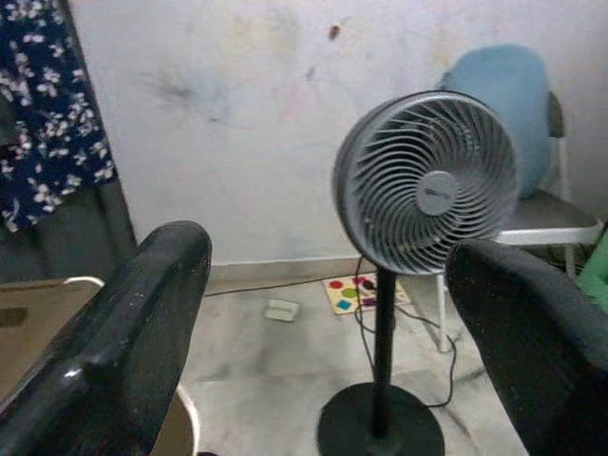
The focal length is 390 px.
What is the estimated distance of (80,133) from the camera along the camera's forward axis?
939mm

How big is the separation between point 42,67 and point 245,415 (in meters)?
0.933

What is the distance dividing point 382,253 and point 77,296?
38.0 cm

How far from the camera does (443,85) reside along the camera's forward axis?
1151 millimetres

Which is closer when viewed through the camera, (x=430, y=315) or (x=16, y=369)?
(x=16, y=369)

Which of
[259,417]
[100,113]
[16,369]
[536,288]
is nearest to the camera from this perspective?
[536,288]

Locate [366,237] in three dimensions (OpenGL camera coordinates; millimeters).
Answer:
(82, -12, -536)

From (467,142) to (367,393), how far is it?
689 millimetres

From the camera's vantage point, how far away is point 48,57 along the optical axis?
86.2cm

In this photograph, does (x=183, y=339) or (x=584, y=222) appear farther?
(x=584, y=222)

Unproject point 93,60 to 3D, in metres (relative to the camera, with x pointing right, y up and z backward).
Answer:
(-0.617, 0.488, -1.114)

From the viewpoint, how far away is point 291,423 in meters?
0.934

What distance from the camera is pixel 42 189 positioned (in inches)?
31.48

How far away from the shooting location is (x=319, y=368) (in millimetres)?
1075

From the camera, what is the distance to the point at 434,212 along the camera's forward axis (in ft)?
1.755

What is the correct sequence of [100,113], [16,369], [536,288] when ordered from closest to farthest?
1. [536,288]
2. [16,369]
3. [100,113]

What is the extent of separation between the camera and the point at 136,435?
0.065 m

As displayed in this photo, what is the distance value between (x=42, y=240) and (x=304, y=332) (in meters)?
0.735

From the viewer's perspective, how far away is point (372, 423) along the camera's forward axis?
86.3 cm

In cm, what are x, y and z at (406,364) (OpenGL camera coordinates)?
(27.3, -37.2, -105.8)

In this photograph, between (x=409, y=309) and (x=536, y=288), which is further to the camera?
(x=409, y=309)

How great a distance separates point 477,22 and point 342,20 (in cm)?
39.8

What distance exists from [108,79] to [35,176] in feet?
1.591
